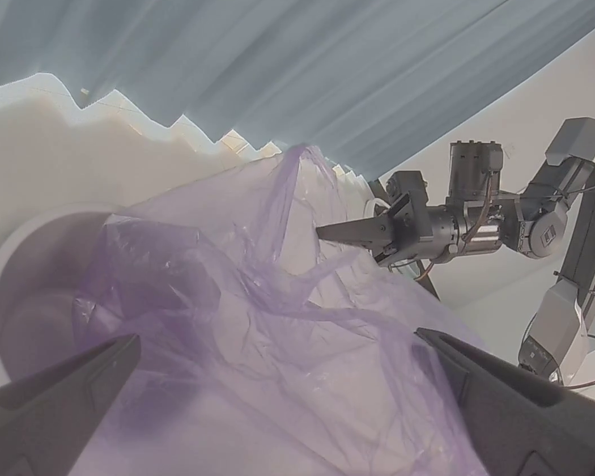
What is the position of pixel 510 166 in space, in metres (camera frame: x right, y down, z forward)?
(1.327, -0.394, 1.569)

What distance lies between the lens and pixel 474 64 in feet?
3.239

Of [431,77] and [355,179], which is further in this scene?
[355,179]

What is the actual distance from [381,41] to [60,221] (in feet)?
2.851

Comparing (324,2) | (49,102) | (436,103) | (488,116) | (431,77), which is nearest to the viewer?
(49,102)

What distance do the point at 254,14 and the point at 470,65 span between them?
39.16 inches

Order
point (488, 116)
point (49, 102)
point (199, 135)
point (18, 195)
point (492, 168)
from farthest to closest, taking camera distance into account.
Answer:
point (488, 116)
point (199, 135)
point (49, 102)
point (18, 195)
point (492, 168)

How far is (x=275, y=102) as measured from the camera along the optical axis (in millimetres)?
832

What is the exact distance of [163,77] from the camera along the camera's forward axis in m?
0.545

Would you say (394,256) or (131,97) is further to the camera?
(131,97)

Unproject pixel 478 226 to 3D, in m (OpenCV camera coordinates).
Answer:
(0.177, -0.006, 0.266)

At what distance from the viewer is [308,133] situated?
3.405 ft

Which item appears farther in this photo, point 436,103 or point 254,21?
point 436,103

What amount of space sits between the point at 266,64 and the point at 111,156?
0.427m

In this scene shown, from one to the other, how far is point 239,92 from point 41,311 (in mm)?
644

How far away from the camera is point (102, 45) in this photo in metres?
0.373

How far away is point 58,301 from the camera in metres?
0.345

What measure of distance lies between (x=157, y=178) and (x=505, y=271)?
6.500 ft

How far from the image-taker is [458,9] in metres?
0.667

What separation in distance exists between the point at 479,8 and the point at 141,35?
993mm

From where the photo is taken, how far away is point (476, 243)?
27.7 centimetres

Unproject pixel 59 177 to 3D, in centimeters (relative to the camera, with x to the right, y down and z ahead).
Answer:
(-43.9, -9.9, 43.2)

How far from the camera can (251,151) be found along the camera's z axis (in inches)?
38.16
